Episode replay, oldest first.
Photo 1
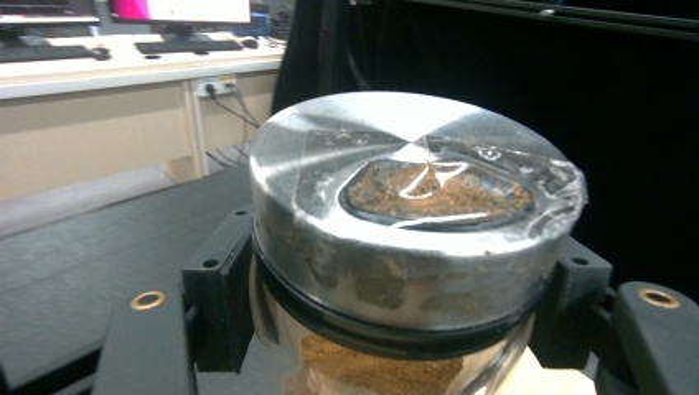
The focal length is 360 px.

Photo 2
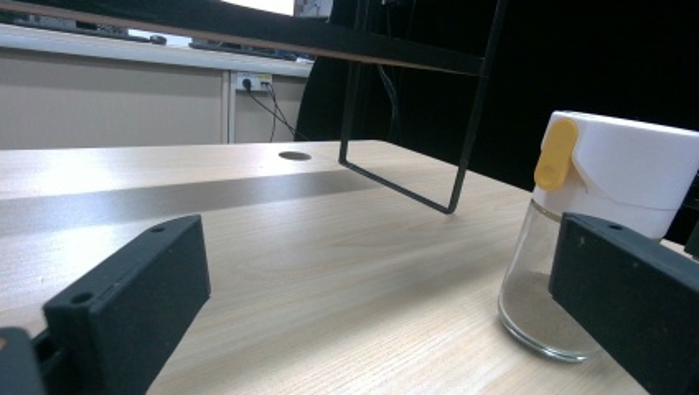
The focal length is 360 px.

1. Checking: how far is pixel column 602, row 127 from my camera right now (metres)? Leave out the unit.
0.17
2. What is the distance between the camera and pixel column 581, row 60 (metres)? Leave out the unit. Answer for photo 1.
0.94
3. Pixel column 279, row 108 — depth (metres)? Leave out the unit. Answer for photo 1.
1.61
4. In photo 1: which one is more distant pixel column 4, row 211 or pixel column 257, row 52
pixel column 257, row 52
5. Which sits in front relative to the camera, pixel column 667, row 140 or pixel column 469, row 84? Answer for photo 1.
pixel column 667, row 140
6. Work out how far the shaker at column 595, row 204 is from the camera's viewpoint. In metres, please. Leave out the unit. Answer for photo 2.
0.18
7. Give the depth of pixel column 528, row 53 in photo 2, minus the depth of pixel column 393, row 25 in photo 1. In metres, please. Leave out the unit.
-0.21
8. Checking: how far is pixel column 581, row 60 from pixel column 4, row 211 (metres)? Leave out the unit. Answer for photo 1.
1.96
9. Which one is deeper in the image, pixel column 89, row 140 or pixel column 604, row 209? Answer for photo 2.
pixel column 89, row 140
